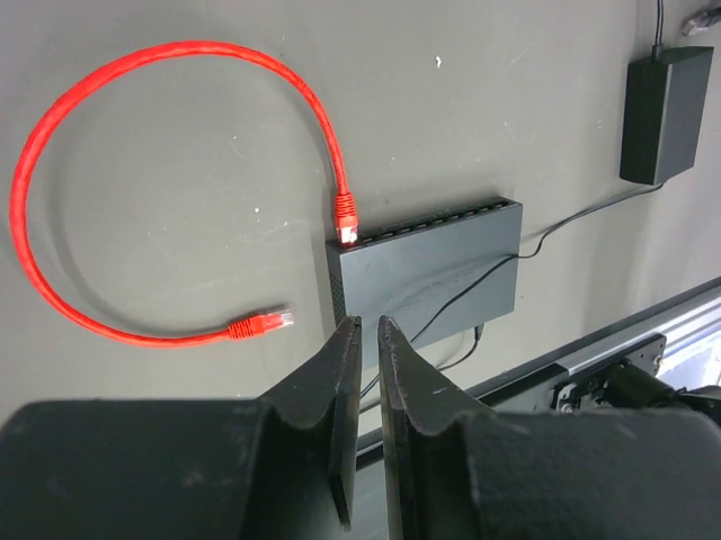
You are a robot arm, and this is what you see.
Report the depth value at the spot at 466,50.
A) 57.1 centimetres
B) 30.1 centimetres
B

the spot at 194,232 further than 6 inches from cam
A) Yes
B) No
A

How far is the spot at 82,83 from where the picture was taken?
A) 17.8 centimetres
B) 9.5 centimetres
A

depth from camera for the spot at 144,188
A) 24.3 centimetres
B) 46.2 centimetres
A

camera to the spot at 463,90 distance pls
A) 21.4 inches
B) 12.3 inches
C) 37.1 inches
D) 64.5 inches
B

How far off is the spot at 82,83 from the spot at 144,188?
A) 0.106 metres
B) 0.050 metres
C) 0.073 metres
C

